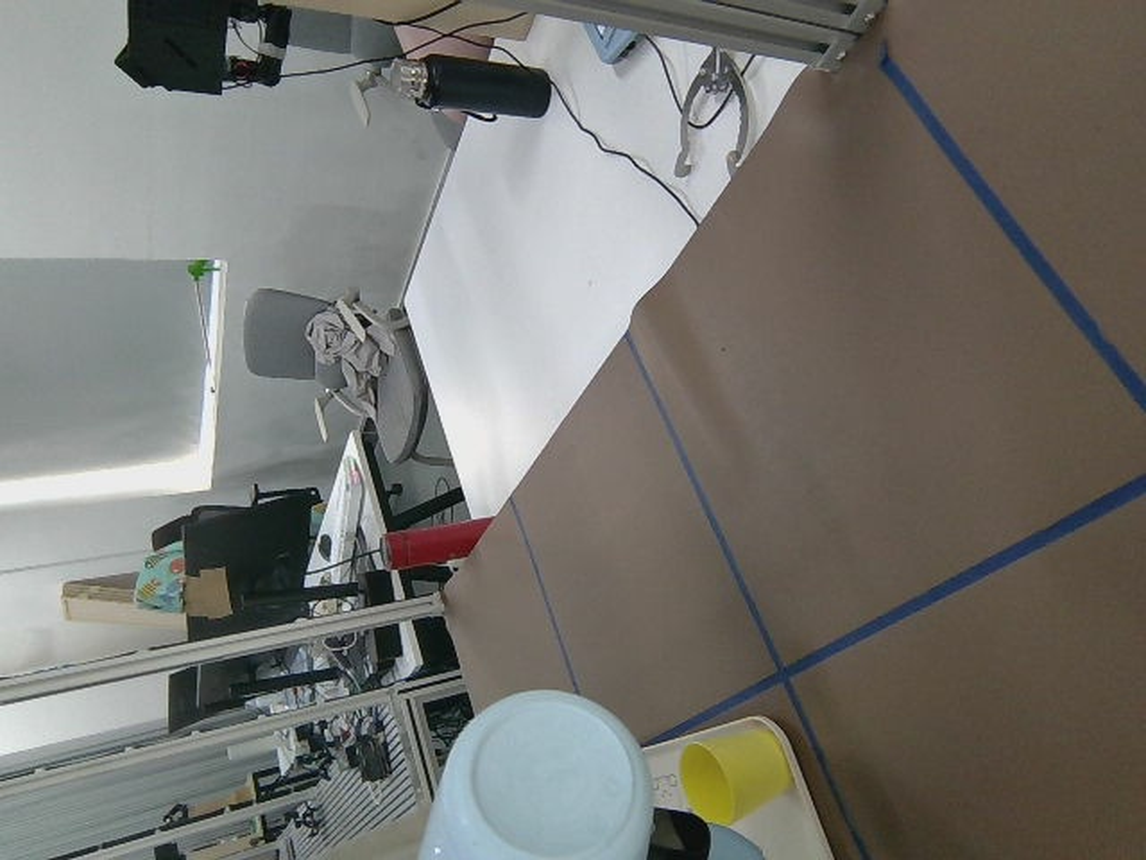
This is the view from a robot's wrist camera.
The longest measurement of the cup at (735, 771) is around 9.9 cm.
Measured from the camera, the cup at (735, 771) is 71.6 cm away.
